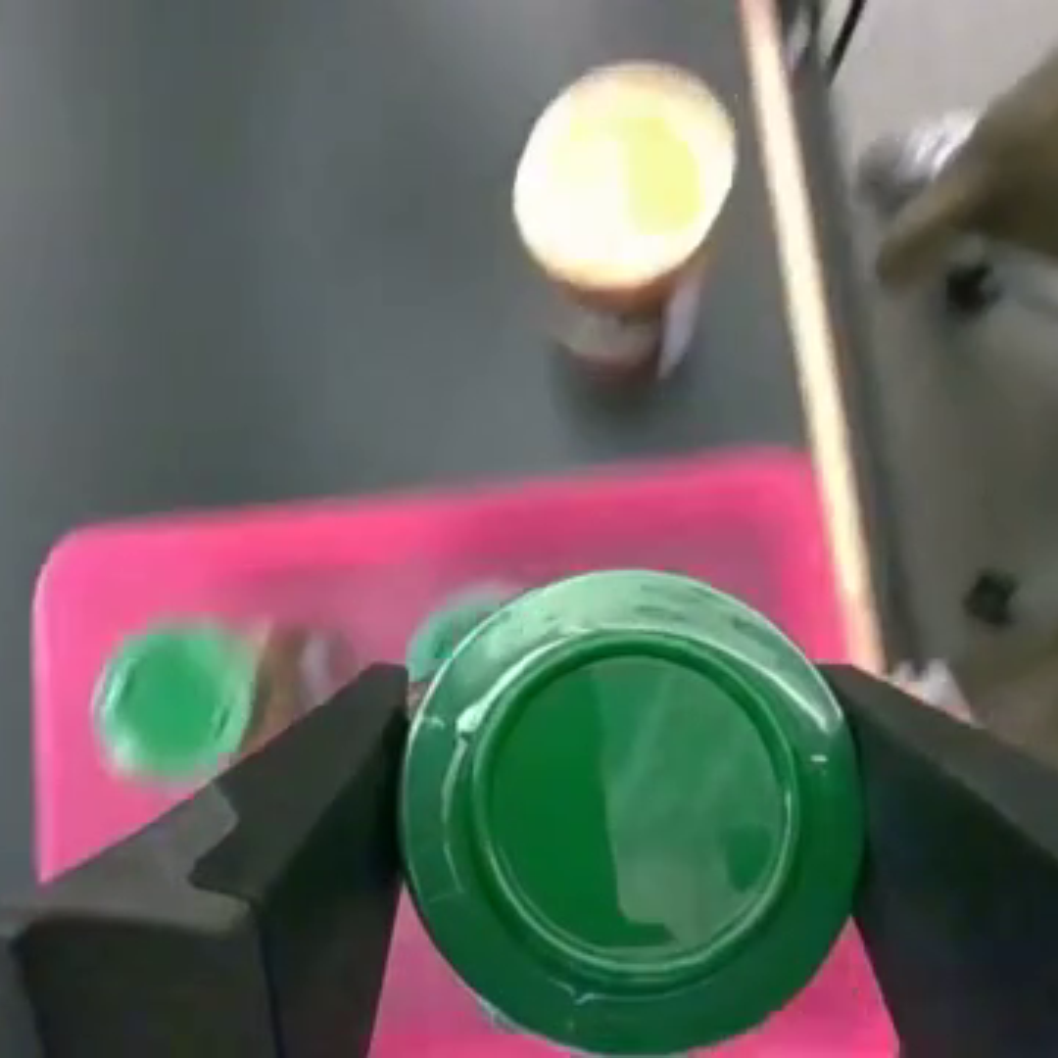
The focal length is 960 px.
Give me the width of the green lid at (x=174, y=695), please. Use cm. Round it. 4 centimeters.
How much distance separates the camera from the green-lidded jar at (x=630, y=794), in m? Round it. 0.09 meters.
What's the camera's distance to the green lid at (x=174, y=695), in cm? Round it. 26 centimeters.
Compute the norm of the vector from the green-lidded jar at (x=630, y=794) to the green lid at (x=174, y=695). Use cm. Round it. 20 centimeters.
